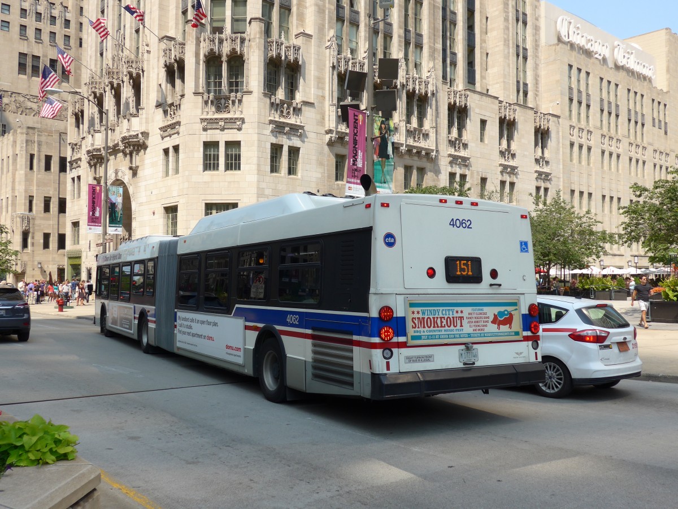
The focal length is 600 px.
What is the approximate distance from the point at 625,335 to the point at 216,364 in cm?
734

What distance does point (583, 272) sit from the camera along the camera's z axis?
50812mm

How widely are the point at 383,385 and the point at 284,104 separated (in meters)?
30.4

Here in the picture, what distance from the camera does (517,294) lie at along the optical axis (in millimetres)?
8578

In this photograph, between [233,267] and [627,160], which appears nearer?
[233,267]

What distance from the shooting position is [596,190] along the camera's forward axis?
199ft

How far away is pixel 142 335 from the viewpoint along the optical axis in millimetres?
16047

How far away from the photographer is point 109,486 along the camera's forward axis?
18.1 feet

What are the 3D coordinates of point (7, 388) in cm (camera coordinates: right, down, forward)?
(-578, 234, 1054)

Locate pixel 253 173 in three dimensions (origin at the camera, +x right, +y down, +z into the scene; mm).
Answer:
(-4832, -4575, 34344)

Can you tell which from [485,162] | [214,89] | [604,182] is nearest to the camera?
[214,89]

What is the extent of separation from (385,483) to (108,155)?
142 ft

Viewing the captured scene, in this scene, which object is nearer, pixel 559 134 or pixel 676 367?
pixel 676 367

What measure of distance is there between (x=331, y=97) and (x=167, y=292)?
83.6ft

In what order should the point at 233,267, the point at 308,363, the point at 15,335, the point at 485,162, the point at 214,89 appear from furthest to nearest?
the point at 485,162 > the point at 214,89 > the point at 15,335 > the point at 233,267 > the point at 308,363

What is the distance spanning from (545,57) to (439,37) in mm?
18010

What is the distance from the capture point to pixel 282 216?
9633 millimetres

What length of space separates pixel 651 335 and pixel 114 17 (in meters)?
40.9

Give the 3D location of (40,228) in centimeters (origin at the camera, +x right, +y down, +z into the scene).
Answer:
(-3206, -276, 6500)

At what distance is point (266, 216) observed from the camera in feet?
35.5

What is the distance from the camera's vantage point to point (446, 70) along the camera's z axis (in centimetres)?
4512

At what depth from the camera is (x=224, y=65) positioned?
3475 cm

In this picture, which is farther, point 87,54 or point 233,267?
point 87,54
